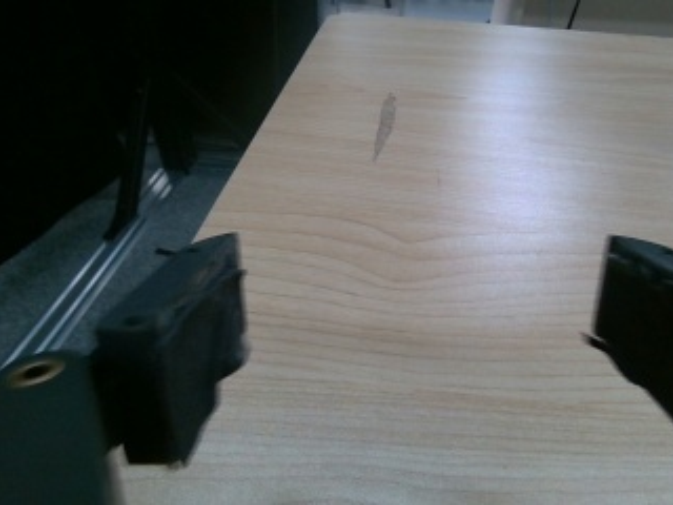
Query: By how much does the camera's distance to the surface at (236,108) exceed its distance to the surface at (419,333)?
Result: Looks like 110.6 cm.
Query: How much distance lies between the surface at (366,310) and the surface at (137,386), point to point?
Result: 11.0 cm or so.
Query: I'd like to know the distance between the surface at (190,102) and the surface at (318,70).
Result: Approximately 96.6 cm.
